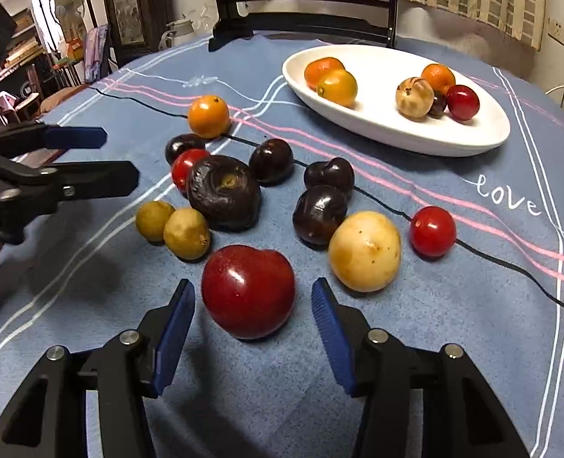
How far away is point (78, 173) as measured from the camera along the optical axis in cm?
9.3

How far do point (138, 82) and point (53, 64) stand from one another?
11.788 ft

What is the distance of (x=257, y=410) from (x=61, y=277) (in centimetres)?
15.1

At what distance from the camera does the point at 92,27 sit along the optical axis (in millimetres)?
1245

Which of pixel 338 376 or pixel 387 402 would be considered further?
pixel 338 376

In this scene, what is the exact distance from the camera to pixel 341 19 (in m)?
0.37

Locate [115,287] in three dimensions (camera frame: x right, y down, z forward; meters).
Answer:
(-0.097, 0.036, 0.135)

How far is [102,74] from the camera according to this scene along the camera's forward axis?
1.33 meters

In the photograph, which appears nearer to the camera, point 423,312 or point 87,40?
point 423,312

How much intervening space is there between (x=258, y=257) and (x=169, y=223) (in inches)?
2.40

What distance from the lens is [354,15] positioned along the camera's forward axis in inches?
31.92

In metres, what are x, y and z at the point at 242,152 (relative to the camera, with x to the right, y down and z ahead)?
(-0.031, -0.061, 0.210)

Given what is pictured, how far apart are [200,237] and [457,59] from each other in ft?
1.82

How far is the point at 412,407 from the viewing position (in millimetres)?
92

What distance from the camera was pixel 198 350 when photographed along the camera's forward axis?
4.53 inches

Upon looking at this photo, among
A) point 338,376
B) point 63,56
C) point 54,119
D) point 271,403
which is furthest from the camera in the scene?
point 63,56

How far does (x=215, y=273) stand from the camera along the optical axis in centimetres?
10.5

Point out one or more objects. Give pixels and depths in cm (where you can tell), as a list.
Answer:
- big dark fruit (225, 192): 15.1 cm
- white oval plate (474, 141)
- dark red apple (248, 291): 10.0 cm
- yellow fruit (364, 251): 11.1 cm
